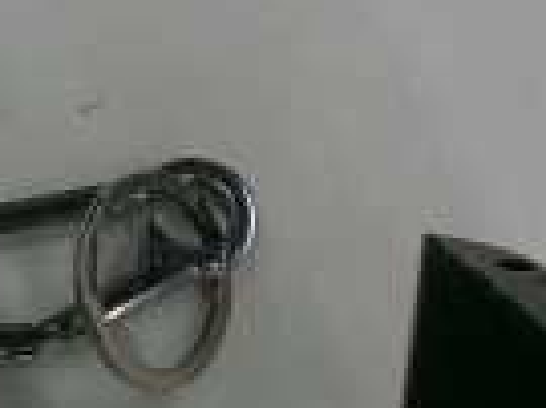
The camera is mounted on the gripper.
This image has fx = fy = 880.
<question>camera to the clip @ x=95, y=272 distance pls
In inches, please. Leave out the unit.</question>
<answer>4.8</answer>
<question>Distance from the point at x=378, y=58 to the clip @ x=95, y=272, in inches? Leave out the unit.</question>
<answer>2.5</answer>
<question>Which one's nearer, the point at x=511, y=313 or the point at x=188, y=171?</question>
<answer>point at x=511, y=313</answer>
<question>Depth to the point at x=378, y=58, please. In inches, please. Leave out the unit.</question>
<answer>6.1</answer>
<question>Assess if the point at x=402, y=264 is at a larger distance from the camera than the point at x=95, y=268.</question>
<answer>Yep</answer>
